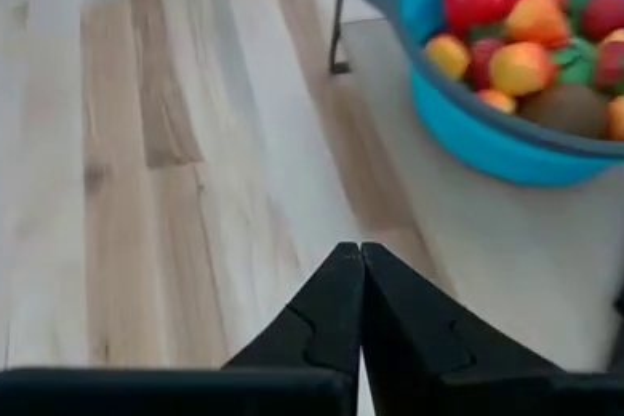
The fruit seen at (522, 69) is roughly three centimetres across.
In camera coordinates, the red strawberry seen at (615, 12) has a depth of thirty-two centimetres.
